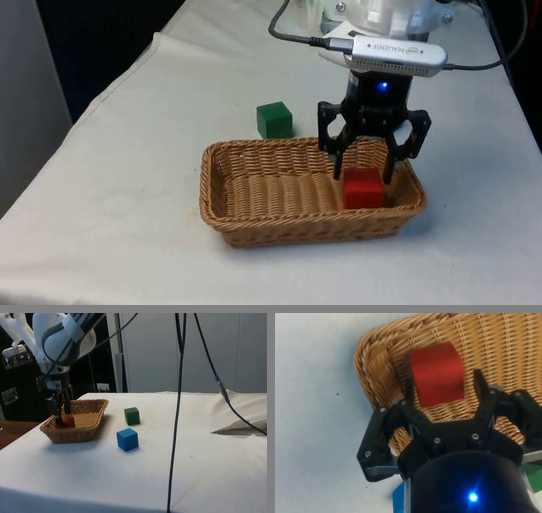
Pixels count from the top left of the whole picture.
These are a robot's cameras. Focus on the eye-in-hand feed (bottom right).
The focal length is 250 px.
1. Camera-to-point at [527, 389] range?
Roughly 338 millimeters.
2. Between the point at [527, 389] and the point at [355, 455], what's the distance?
Estimated: 264 millimeters.
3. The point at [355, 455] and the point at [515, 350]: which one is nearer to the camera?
The point at [515, 350] sits closer.
